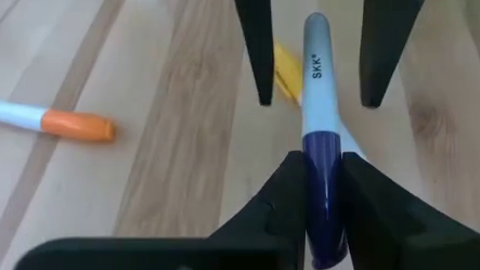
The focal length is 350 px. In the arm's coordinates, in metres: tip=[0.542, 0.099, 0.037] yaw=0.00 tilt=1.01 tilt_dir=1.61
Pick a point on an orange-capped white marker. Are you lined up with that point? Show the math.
Orange-capped white marker: at (75, 125)
Going straight down, the gripper lands at: (322, 163)
Gap right in the picture ≈ -0.118 m
Gap up in the picture ≈ 0.044 m
Picture right, in the arm's axes = (cos(yaw), sin(yaw)) = (cos(0.00), sin(0.00)) = (1.000, 0.000)
Picture up, in the arm's axes = (-sin(yaw), cos(yaw)) = (0.000, 1.000)
Move = gap right × picture right + gap up × picture up = -0.118 × (1.000, 0.000) + 0.044 × (0.000, 1.000) = (-0.118, 0.044) m
Goal = tip + move = (0.542, 0.099) + (-0.118, 0.044) = (0.424, 0.143) m
Distance to move = √((-0.118)² + 0.044²) = 0.126 m
Lined up (within 0.02 m)? 0.126 ≥ 0.02, so no
